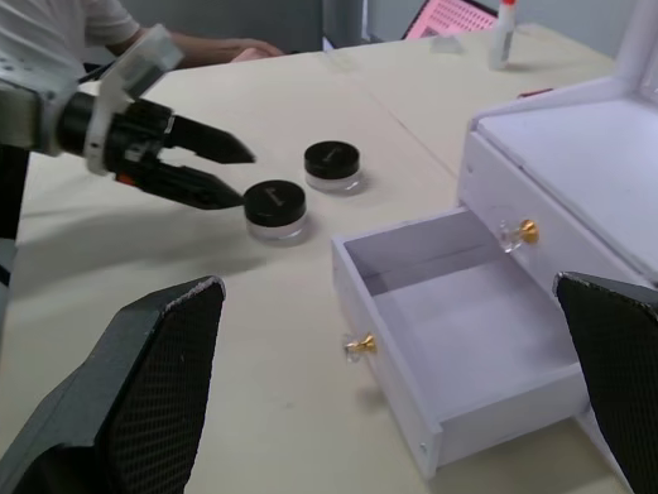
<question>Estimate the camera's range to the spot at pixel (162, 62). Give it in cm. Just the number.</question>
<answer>35.0</answer>
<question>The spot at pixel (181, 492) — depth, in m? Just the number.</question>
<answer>0.077</answer>
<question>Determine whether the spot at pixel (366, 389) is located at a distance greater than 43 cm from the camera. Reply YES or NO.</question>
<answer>NO</answer>
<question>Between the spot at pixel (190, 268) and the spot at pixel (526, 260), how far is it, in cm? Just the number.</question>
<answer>25.1</answer>
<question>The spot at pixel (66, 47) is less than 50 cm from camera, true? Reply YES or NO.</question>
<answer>NO</answer>
